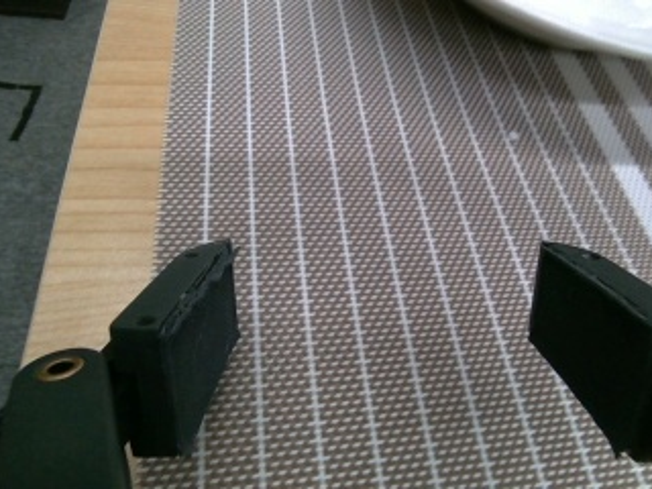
3D distance between the spot at (516, 265) and the spot at (145, 27) (centimetres):
15
farther-by the spot at (96, 290) vs the spot at (638, 345) (centimetres):
5
the spot at (139, 241)/the spot at (298, 92) closer to camera:
spot at (139, 241)
Euclidean the spot at (638, 345)–the spot at (119, 84) (centimetres):
16
